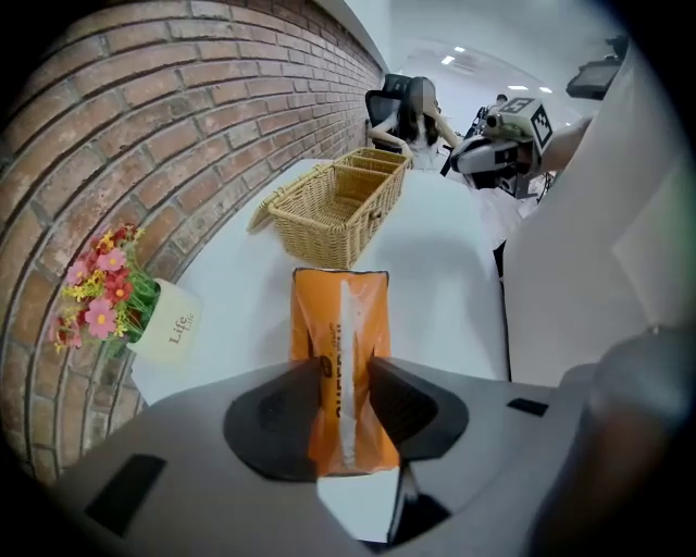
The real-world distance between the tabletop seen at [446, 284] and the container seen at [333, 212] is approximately 25.2 centimeters.
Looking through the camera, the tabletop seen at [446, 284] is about 23.4 centimeters away.
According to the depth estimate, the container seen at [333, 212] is 32.5 centimeters from the camera.
